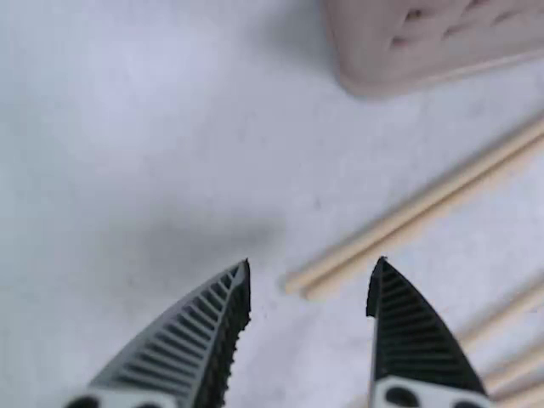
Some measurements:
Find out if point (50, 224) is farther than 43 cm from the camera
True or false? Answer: False
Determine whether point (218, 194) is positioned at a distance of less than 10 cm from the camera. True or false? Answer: False
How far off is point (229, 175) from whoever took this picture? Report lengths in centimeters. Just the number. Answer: 18.0
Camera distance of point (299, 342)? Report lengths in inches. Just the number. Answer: 6.9
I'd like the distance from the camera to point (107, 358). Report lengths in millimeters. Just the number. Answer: 184
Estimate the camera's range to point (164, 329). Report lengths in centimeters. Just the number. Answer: 9.7
